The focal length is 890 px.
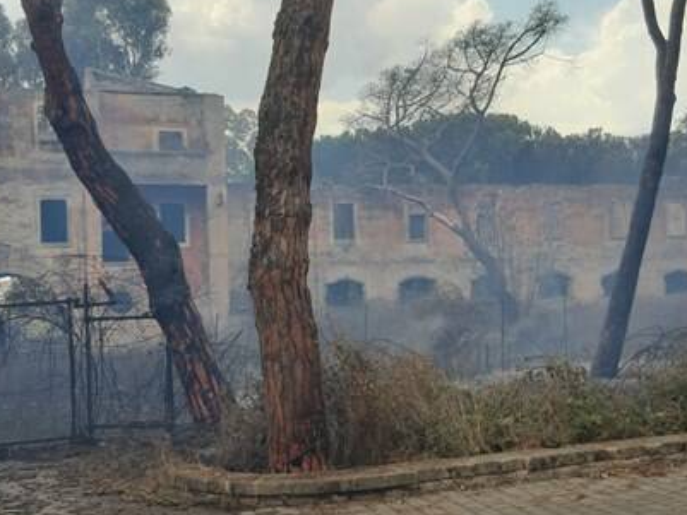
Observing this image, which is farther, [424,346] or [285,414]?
[424,346]

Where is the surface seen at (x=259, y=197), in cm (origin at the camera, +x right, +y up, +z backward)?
(-69, 49, -736)

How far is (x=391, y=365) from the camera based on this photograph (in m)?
7.92

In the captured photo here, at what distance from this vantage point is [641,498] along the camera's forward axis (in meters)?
6.06

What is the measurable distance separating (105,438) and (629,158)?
1413 inches

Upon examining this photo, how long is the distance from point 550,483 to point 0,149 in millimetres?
24355

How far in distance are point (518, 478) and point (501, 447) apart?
519 millimetres

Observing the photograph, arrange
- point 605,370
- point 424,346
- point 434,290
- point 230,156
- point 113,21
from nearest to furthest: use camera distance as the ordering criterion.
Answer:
1. point 605,370
2. point 424,346
3. point 434,290
4. point 113,21
5. point 230,156

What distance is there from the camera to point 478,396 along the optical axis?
789 cm

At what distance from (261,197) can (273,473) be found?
2.21m

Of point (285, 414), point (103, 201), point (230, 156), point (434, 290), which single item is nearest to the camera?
point (285, 414)

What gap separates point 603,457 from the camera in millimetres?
7003

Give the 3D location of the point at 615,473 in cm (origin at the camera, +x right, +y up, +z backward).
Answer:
(214, -170, -685)

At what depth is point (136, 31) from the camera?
1730 inches

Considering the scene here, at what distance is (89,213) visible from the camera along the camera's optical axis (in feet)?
91.8

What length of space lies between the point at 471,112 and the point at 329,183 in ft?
23.7

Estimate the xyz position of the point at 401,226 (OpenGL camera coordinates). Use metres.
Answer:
(2.16, 1.14, -32.63)

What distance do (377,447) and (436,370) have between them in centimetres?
113

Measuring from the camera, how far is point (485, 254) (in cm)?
3130

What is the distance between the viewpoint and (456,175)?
1388 inches

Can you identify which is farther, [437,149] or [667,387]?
[437,149]

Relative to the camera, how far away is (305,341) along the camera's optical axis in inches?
283

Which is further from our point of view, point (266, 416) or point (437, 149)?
point (437, 149)
